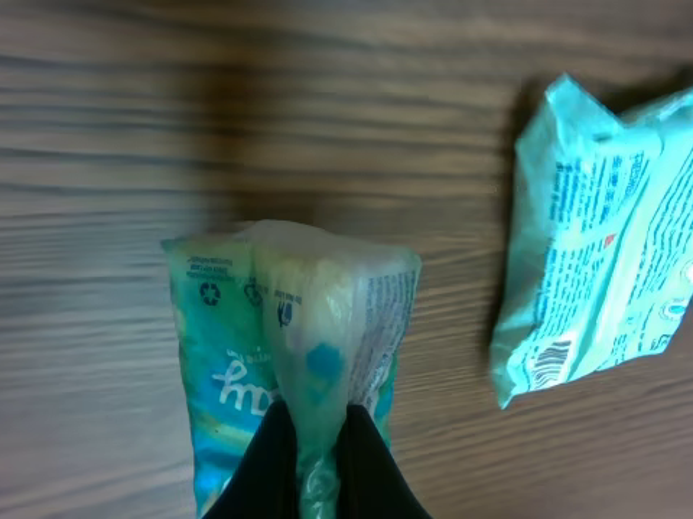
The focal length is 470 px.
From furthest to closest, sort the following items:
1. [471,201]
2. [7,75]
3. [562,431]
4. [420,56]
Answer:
[562,431], [471,201], [420,56], [7,75]

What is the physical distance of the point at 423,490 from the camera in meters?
0.244

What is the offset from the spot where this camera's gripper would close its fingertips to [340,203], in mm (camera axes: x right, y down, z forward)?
(1, -52, 50)

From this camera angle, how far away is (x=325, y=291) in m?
0.081

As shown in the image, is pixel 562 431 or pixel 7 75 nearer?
pixel 7 75

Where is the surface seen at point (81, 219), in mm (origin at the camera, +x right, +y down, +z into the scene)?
(-73, -11, 127)

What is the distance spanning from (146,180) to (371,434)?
9.1 cm

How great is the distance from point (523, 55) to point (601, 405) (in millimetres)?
189

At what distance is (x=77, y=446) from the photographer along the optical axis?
0.558 feet

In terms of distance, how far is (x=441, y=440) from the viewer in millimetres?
224

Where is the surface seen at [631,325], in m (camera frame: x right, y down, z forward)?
(0.102, 0.024, 0.170)

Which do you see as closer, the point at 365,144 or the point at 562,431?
the point at 365,144

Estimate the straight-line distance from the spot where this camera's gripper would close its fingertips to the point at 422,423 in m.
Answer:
0.130

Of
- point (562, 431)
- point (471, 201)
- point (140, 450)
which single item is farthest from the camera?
point (562, 431)

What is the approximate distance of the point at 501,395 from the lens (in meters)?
0.185

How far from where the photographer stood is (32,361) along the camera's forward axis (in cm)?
14.6

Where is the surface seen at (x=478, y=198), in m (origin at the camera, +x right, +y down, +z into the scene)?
(0.044, -0.020, 0.156)

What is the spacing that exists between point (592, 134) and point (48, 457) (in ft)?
0.686

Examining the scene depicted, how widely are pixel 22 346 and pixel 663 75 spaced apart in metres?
0.219

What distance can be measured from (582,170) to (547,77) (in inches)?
1.36

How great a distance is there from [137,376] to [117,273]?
0.141 feet

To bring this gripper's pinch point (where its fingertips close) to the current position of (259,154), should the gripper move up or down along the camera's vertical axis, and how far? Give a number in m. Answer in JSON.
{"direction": "up", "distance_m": 0.064}

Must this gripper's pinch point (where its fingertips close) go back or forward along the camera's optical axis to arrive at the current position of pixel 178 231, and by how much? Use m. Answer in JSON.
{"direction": "forward", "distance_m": 0.041}

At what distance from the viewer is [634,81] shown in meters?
0.147

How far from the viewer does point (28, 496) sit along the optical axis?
0.178 metres

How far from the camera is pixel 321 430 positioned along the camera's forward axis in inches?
3.10

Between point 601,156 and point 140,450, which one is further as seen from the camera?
point 140,450
